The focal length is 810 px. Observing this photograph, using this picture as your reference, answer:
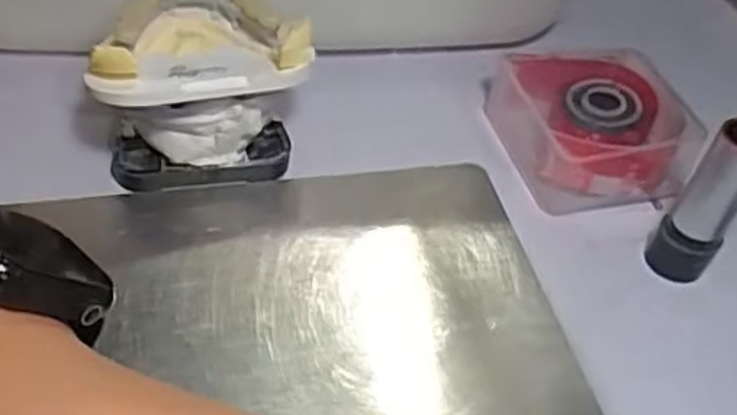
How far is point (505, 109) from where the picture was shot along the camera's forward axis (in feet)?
1.114

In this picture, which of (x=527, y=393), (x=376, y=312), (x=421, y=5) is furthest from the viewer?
(x=421, y=5)

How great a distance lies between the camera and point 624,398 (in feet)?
0.865

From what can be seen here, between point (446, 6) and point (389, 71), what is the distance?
0.119ft

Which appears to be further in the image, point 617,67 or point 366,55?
point 366,55

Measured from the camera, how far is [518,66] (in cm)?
33.2

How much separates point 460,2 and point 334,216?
11.5cm

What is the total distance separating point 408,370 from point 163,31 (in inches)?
5.98

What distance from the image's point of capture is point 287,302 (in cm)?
27.7

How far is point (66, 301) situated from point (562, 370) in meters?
0.155

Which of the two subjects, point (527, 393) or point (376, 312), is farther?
point (376, 312)

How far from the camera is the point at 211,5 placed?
0.997 feet

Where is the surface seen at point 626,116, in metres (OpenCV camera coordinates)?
(0.089, -0.033, 0.311)

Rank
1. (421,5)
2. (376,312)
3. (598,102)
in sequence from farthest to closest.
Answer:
(421,5) → (598,102) → (376,312)

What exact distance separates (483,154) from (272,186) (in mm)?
85

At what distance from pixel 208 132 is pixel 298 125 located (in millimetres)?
53

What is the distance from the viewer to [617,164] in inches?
11.87

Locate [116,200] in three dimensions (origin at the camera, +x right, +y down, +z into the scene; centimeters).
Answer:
(-9.4, -0.3, 29.1)

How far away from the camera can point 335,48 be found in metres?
0.356

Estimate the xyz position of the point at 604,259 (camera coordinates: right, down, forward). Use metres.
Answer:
(0.079, 0.017, 0.304)

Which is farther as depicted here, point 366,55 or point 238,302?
point 366,55

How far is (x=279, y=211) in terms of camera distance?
0.297 meters

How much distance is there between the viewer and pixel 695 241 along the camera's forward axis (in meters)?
0.285
